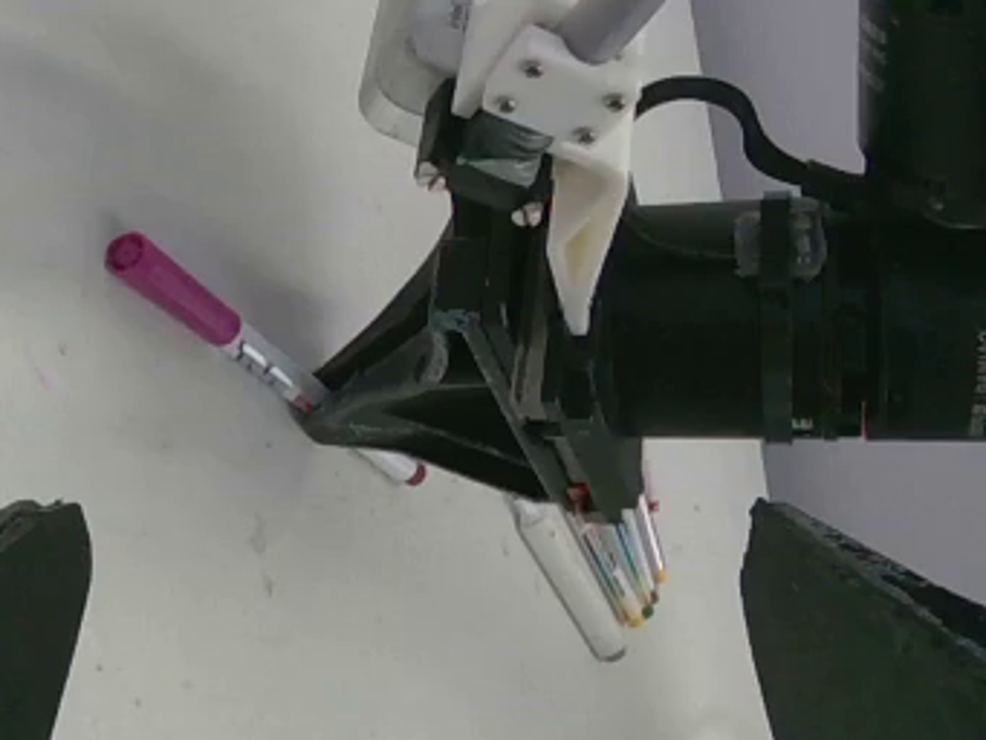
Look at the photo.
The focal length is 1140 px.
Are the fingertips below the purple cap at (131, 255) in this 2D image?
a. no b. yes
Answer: b
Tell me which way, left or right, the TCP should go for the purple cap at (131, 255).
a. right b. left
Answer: b
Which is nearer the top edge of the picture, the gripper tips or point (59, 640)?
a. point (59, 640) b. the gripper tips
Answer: b
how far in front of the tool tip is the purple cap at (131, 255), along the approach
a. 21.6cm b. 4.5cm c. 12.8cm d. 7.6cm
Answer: c
